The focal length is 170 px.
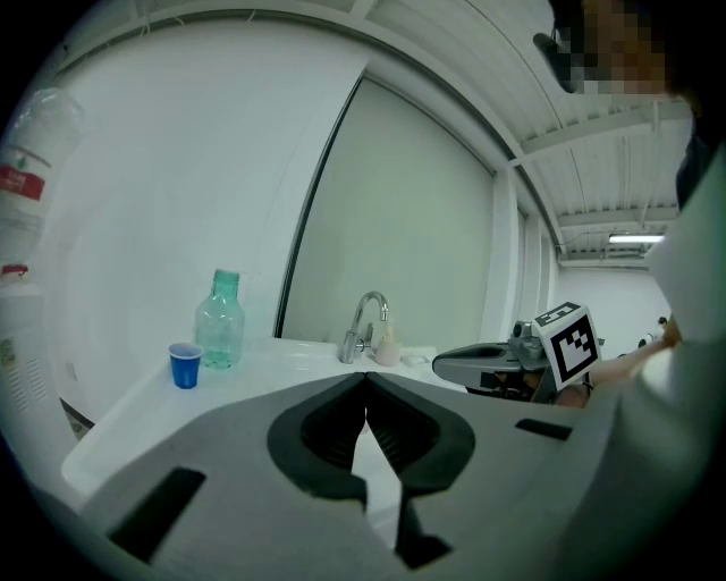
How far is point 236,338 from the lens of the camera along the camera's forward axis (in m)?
0.370

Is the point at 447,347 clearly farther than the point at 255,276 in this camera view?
Yes

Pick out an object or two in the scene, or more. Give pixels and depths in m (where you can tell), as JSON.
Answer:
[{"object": "cup", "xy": [185, 365]}, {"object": "bottle", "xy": [219, 319], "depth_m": 0.334}]

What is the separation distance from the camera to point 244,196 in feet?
1.480

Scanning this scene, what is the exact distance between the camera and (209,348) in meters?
0.314

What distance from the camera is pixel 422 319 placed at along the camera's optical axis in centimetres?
96.3

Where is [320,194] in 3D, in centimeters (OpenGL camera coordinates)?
(-19.0, 41.6, -68.8)

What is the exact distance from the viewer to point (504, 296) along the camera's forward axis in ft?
4.013

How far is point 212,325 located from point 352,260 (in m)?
0.576

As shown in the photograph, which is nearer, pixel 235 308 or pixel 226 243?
pixel 235 308

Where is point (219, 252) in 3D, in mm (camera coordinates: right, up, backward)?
(-448, 113, -435)

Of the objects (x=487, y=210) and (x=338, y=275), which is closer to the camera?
(x=338, y=275)

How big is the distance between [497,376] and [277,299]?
564 mm

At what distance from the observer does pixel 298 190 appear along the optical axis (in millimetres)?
519

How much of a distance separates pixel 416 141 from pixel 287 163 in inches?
37.18

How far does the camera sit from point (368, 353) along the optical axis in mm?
670

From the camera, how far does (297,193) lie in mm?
519

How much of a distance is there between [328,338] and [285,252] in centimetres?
41.0
